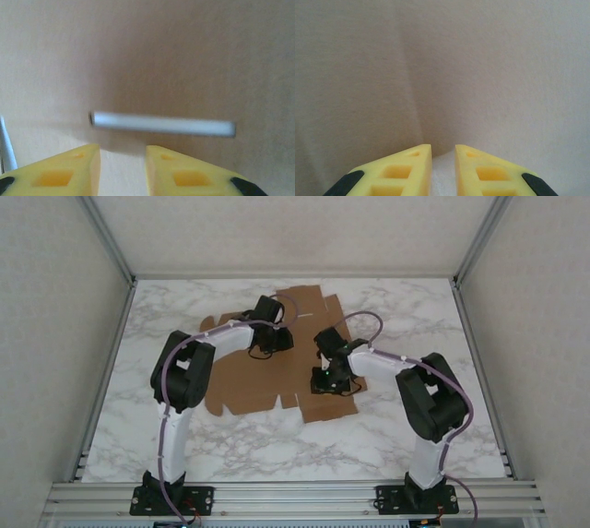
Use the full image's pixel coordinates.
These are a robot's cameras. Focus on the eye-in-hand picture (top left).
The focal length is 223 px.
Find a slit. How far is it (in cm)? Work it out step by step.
Pixel: (162, 125)
Opposite edges: (89, 119), (235, 130)
Apparent span = sqrt((235 - 89)^2 + (130 - 119)^2) = 146 px
Physical span: about 5.9 cm
Depth = focal length * physical span / apparent span = 223 * 5.9 / 146 = 9.0 cm
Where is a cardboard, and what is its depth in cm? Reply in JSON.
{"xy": [111, 17], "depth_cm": 8.3}
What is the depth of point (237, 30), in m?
0.072
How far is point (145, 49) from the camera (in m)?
0.083
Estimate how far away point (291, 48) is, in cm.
6.9
